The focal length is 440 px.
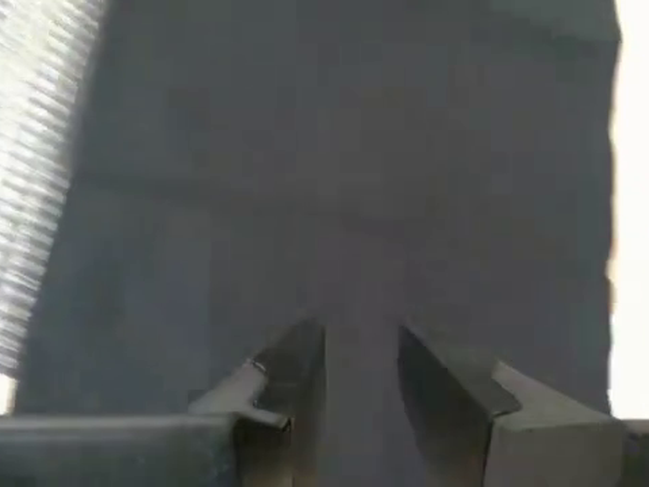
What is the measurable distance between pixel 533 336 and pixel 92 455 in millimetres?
190

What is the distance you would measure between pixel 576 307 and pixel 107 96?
0.703 feet

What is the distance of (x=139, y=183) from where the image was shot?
160mm

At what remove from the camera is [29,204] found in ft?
0.494

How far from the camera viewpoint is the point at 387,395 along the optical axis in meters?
0.170

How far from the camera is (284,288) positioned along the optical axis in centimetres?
16.7

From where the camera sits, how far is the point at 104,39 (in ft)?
0.540

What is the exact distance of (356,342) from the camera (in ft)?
0.559

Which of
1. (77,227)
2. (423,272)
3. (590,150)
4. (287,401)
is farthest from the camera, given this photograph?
(590,150)

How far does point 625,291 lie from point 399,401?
0.405 ft

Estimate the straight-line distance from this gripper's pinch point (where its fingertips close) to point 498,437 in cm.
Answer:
5.4

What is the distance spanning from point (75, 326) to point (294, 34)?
141 mm

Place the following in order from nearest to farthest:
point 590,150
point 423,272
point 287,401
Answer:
point 287,401 < point 423,272 < point 590,150

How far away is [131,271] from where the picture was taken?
0.156 m

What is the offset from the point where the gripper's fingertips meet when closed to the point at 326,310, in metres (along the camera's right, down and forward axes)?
(-0.009, 0.006, 0.060)

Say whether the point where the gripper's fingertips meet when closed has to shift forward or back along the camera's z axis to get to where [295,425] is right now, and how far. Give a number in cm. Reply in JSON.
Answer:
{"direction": "back", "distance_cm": 4.9}

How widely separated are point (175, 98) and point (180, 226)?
5.0 centimetres

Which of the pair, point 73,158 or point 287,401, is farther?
point 73,158

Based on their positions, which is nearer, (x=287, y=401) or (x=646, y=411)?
(x=287, y=401)

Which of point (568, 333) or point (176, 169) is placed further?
point (568, 333)

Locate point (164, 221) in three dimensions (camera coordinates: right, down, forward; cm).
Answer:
(-5.9, -0.8, 16.0)

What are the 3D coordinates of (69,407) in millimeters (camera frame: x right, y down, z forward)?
(-87, 56, 146)

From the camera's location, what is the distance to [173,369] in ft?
0.510

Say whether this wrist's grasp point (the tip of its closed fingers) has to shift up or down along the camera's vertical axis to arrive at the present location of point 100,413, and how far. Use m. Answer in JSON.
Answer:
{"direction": "down", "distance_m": 0.038}

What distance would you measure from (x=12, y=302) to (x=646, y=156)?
0.285 meters

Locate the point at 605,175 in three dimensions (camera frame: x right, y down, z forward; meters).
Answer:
(0.136, -0.033, 0.211)

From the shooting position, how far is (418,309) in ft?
0.585
